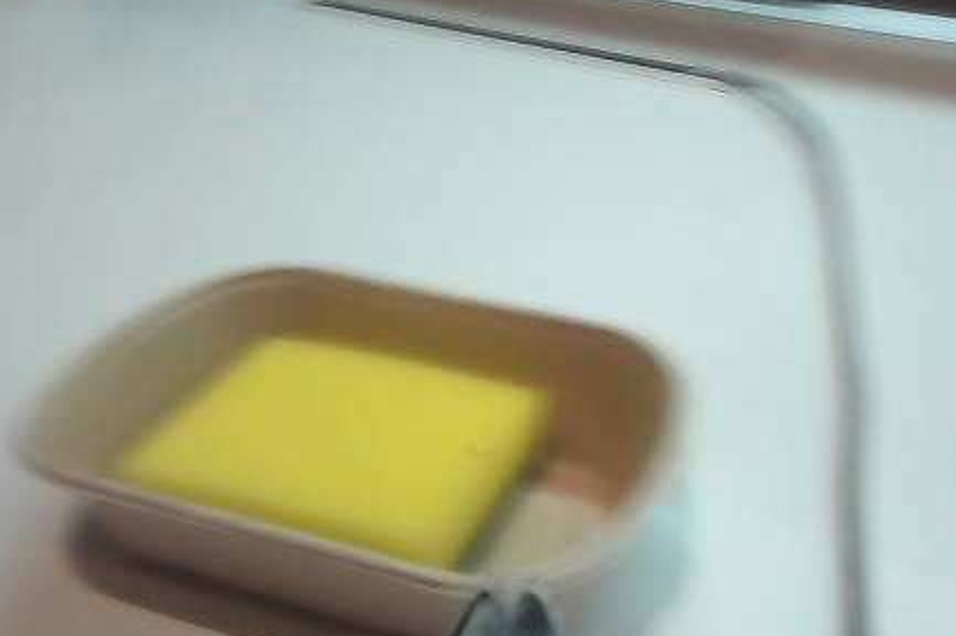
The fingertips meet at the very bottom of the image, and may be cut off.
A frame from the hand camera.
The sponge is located 8 inches from the end effector's fingertips.
